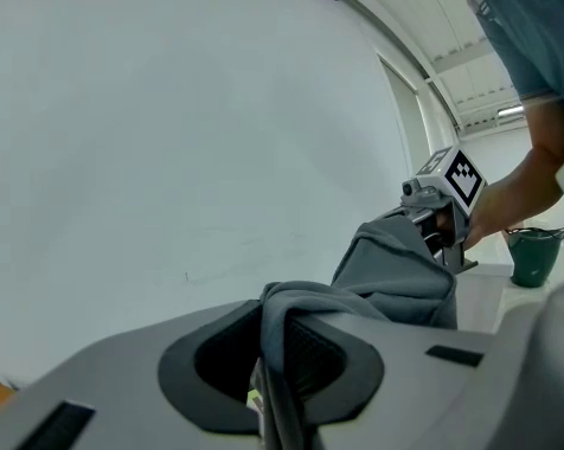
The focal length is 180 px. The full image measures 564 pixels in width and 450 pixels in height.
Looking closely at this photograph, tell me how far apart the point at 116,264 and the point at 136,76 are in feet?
1.413

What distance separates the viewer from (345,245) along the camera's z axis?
57.6cm

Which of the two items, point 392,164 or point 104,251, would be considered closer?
point 104,251

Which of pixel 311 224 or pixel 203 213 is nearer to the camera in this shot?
pixel 203 213

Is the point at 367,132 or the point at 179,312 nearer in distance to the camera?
the point at 179,312

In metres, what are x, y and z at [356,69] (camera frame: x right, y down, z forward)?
(0.396, -0.759, 0.681)

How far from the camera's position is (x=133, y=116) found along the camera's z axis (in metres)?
0.261

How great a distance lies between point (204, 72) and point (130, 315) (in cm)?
59.5

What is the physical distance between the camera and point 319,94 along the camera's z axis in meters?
0.535

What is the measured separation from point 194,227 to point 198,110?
0.274 metres

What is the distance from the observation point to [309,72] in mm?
519

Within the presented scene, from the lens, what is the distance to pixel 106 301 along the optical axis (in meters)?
0.241

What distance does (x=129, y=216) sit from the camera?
0.271m

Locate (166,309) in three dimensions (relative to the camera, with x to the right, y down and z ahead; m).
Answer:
(-0.230, 0.180, 0.306)

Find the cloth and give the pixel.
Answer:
[401,270]

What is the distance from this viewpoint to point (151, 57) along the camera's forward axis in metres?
0.259

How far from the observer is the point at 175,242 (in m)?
0.320

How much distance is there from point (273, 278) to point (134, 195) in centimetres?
36.1
